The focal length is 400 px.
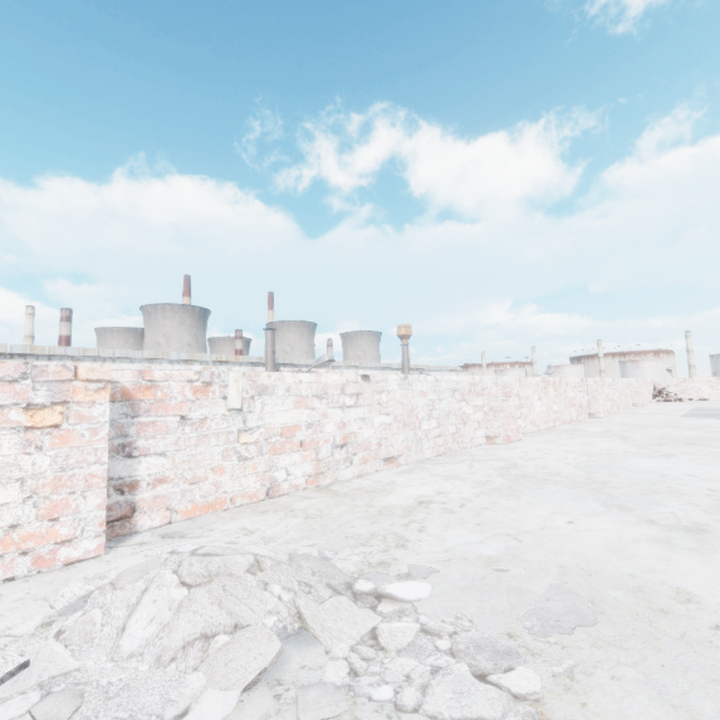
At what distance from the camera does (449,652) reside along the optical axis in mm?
982

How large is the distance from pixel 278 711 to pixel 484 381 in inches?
168

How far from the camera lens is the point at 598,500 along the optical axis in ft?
7.27

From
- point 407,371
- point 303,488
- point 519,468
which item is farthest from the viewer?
point 407,371

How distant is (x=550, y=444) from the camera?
4.50 metres

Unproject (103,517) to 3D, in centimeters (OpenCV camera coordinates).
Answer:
(-108, 67, 176)

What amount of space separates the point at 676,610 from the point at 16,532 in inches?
87.2

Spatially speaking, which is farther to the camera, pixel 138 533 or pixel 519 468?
pixel 519 468

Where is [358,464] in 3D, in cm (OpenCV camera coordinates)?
(0, 82, 316)

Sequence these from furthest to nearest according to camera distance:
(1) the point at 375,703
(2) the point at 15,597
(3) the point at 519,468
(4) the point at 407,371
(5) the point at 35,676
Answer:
(4) the point at 407,371 > (3) the point at 519,468 > (2) the point at 15,597 > (5) the point at 35,676 > (1) the point at 375,703

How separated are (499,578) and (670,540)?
825 mm

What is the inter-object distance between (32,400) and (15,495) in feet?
1.17

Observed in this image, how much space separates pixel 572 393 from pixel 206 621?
7565mm

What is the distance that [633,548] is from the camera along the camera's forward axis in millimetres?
1552

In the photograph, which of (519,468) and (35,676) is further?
(519,468)

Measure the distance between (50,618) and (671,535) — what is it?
2.27 m

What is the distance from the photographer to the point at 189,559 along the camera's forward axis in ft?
4.01

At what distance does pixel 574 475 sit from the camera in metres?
2.86

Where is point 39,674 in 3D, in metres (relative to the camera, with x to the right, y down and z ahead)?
(-0.75, 0.74, 0.98)

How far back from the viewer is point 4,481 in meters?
1.54

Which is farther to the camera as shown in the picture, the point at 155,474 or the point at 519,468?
the point at 519,468

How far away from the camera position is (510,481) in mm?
2757

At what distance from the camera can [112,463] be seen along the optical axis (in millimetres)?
1969
